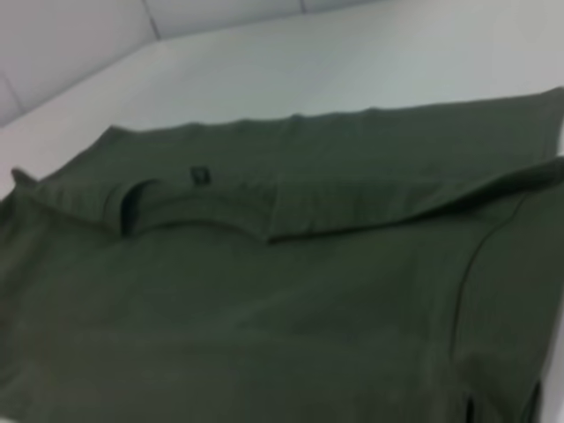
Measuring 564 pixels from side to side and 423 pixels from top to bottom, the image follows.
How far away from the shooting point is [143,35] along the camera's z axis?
1.182m

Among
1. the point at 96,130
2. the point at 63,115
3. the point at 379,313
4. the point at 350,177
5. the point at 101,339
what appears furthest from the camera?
the point at 63,115

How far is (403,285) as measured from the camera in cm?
30.1

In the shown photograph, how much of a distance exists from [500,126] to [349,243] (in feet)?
0.575

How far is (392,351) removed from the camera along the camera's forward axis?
0.262m

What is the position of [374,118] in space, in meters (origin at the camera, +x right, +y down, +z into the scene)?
(0.084, -0.091, 0.513)

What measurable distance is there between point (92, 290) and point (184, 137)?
27.4 centimetres

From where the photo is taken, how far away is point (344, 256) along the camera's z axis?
0.340 m

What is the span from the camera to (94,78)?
104.8 centimetres

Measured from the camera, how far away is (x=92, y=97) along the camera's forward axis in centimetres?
92.4

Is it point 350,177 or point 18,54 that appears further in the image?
point 18,54

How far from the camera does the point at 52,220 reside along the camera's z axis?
51.2 centimetres

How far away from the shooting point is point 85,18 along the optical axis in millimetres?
1058

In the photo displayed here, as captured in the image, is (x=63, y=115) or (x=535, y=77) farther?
(x=63, y=115)

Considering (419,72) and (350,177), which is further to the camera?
(419,72)

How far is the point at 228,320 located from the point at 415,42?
1.640 feet

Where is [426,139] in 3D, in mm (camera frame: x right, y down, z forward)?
(116, -61, 445)

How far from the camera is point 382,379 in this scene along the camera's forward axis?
0.813 ft

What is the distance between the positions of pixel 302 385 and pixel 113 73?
92.4cm

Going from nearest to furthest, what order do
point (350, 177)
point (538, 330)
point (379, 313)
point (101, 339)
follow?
point (538, 330) → point (379, 313) → point (101, 339) → point (350, 177)

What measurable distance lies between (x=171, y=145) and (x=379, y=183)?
11.57 inches

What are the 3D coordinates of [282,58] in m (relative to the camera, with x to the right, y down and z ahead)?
(-0.007, -0.230, 0.793)

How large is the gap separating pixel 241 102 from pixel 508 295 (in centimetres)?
47.3
